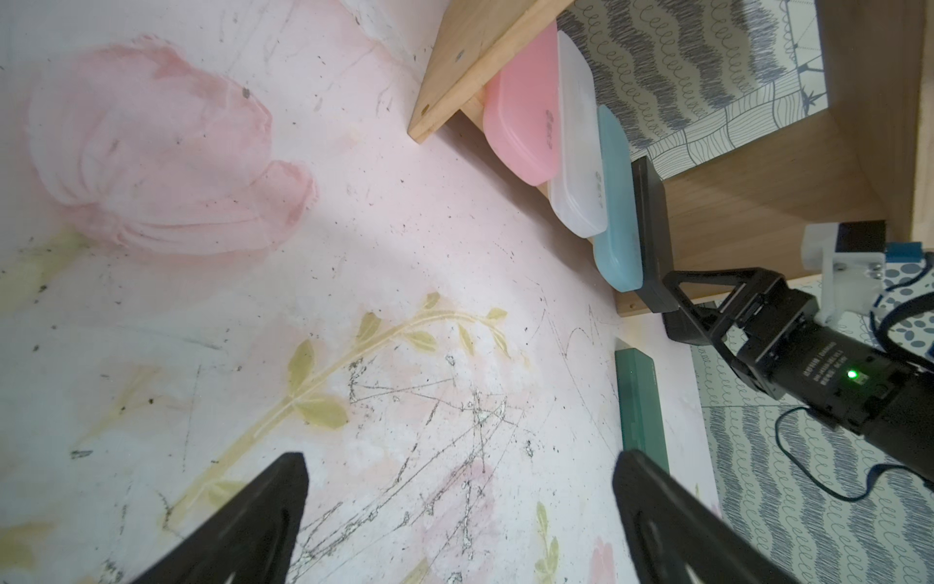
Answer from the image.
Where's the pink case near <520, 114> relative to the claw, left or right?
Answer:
Right.
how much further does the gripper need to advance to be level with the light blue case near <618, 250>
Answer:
23.2cm.
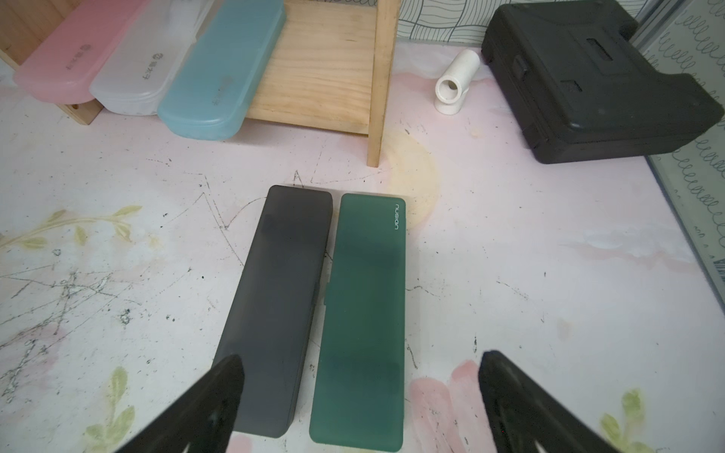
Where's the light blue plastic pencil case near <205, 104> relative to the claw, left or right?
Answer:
Left.
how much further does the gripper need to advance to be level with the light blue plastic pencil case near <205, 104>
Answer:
19.4cm.
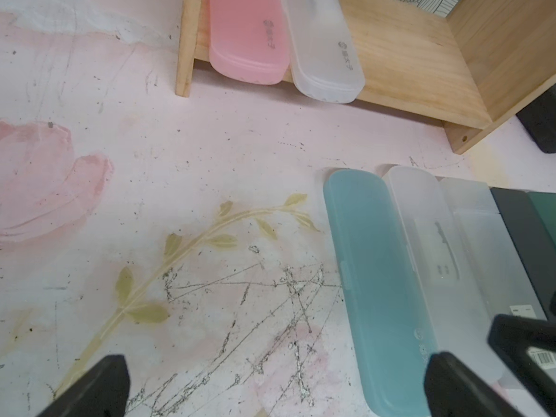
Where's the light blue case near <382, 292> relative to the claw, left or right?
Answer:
Right.
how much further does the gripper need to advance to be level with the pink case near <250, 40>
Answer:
25.5cm.
